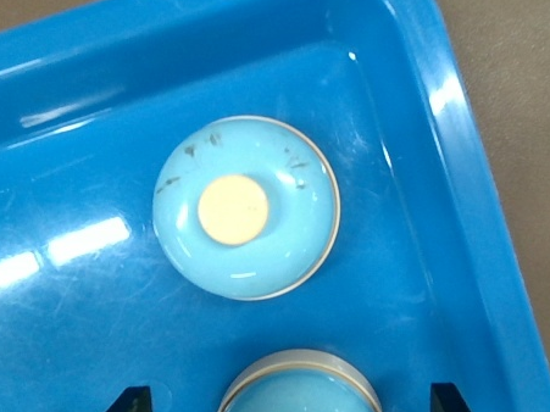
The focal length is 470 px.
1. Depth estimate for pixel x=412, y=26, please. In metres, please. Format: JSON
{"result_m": 0.138}
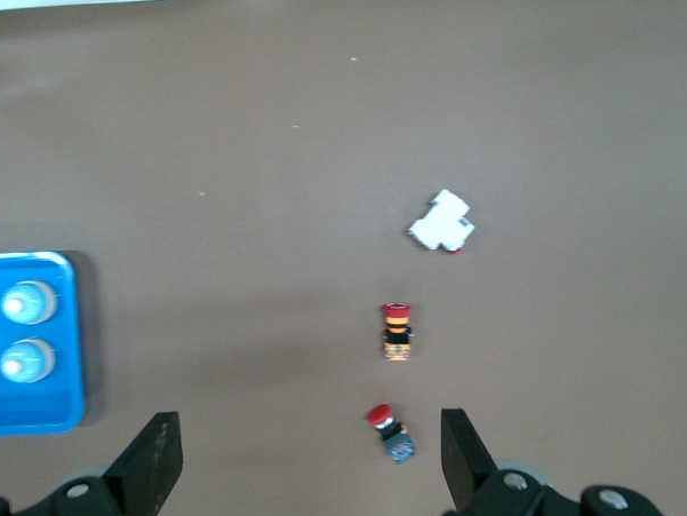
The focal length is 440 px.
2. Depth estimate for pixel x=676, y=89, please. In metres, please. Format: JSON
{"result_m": 0.618}
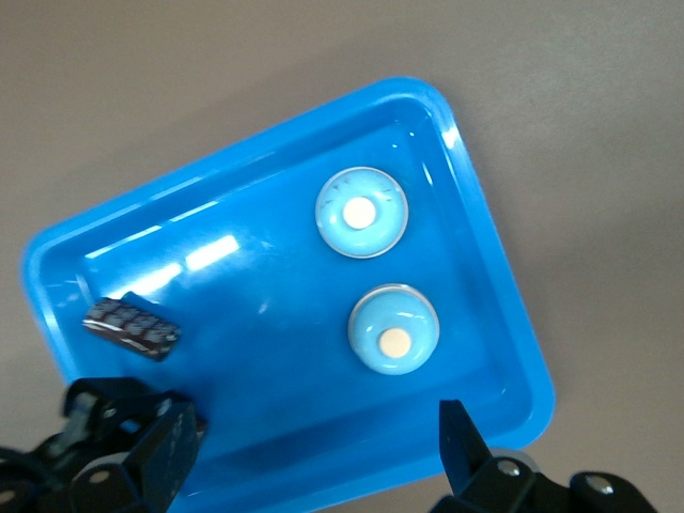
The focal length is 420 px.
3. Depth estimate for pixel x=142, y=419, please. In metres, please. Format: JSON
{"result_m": 0.282}
